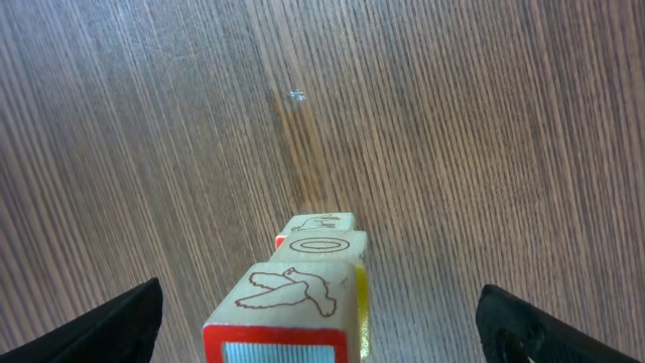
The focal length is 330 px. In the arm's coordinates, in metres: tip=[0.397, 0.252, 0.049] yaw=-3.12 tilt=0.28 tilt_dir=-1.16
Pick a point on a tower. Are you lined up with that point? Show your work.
Tower: pixel (303, 277)
Going straight down, the gripper lands at: (333, 233)
Offset right in the image: about -0.003 m
Offset up in the image: about 0.013 m, after correcting for the viewing angle (in raw pixels, the point is below the landing spot)
Image right, in the arm's axes = (cos(yaw), sin(yaw)) = (cos(-3.12), sin(-3.12)) = (-1.000, -0.022)
Image up, in the arm's axes = (-sin(yaw), cos(yaw)) = (0.022, -1.000)
Move = offset right * image right + offset up * image up = -0.003 * (-1.000, -0.022) + 0.013 * (0.022, -1.000) = (0.003, -0.013) m
New position = tip + move = (0.397, 0.252) + (0.003, -0.013) = (0.400, 0.239) m
Length of the move = sqrt(0.003^2 + (-0.013)^2) = 0.013 m
Lined up (within 0.02 m)? 0.013 < 0.02, so yes
